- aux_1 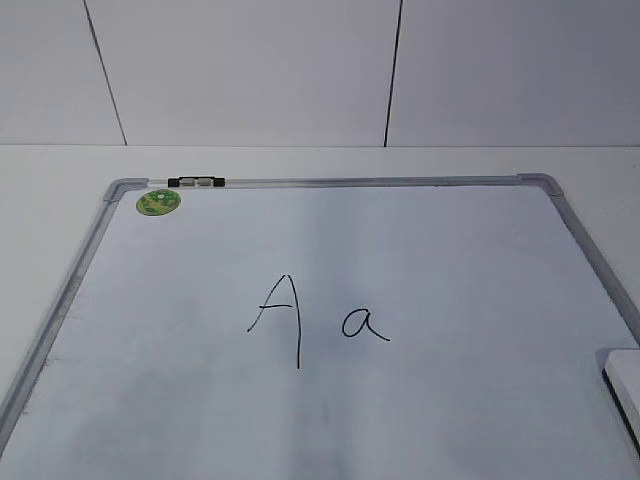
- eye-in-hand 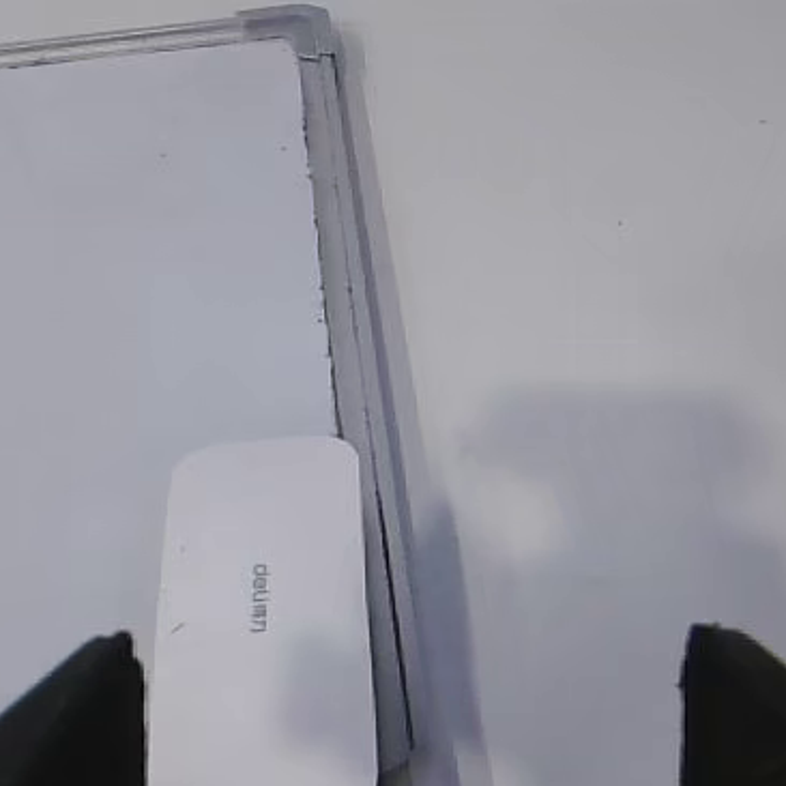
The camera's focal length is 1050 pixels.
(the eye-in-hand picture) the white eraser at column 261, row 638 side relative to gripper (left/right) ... Left.
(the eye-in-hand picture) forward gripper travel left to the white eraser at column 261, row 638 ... 15 cm.
